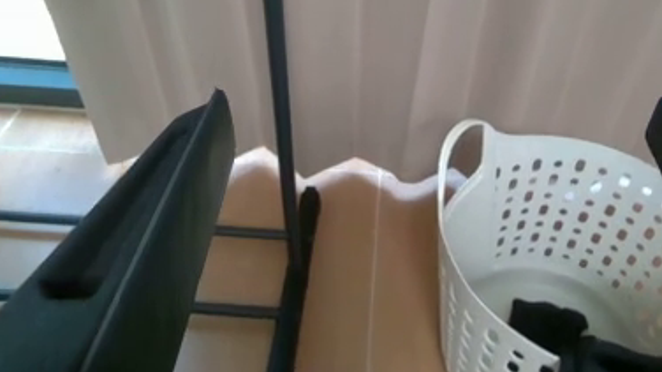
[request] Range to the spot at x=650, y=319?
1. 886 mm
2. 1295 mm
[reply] 1
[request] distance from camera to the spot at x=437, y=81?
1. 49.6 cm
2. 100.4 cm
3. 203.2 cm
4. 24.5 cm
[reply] 2
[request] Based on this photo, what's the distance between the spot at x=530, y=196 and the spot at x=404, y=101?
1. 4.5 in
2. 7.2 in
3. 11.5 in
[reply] 3
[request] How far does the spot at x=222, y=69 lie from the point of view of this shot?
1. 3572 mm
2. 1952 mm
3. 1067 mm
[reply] 3
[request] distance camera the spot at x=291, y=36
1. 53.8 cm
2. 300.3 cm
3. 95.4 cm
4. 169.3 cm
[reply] 3
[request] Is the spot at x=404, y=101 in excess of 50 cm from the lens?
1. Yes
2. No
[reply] 1
